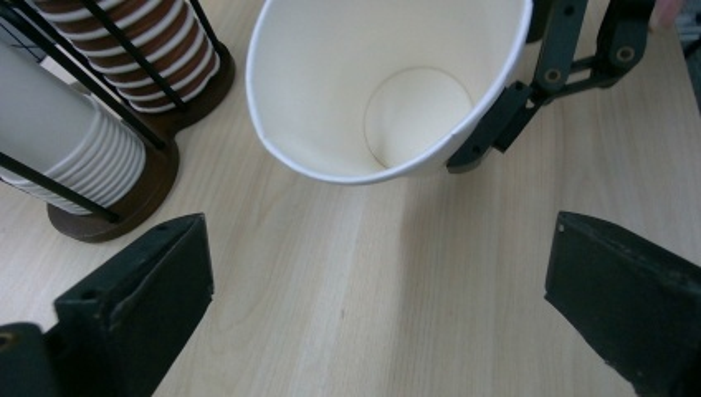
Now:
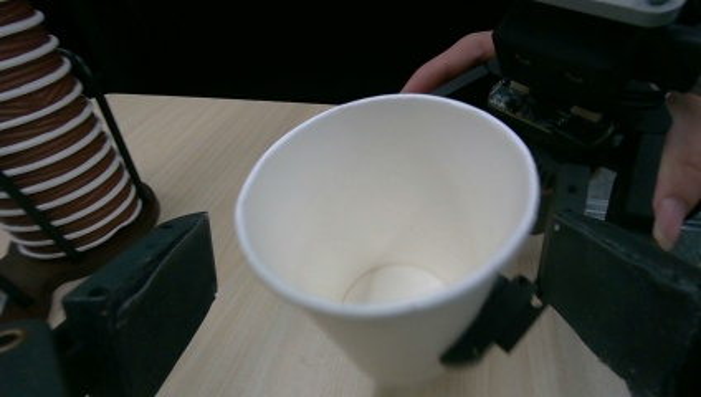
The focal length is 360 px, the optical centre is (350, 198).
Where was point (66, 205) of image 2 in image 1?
[166, 57]
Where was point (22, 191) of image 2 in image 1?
[133, 43]
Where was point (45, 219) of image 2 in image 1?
[154, 70]
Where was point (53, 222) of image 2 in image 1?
[160, 73]
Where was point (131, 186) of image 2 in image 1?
[207, 39]
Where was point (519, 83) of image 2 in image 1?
out of view
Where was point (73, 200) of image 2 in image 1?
[169, 52]
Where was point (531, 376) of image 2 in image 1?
[598, 139]
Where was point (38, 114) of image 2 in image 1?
out of view
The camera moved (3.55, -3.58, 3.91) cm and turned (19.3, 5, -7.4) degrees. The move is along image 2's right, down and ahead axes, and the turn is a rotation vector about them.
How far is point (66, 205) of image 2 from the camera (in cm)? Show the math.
In image 1: (166, 57)
Lens distortion: small
With the camera's turn undone = (166, 57) rotated by (-19.3, -5, 7.4) degrees = (153, 158)
Shift in x = 153 - 66 = 87 px
Pixels from centre = 153 - 350 = -197 px
Depth = (focal length · move right - pixels from centre · move ahead) / shift = (360 · 3.55 - (-197) · 3.91) / 87 = (1278 - (-770.27)) / 87 = 2048.27 / 87 = 23.5 cm
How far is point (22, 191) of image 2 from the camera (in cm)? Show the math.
In image 1: (133, 43)
Lens distortion: small
With the camera's turn undone = (133, 43) rotated by (-19.3, -5, 7.4) degrees = (125, 142)
Shift in x = 125 - 22 = 103 px
Pixels from centre = 125 - 350 = -225 px
Depth = (focal length · move right - pixels from centre · move ahead) / shift = (360 · 3.55 - (-225) · 3.91) / 103 = (1278 - (-879.75)) / 103 = 2157.75 / 103 = 20.9 cm
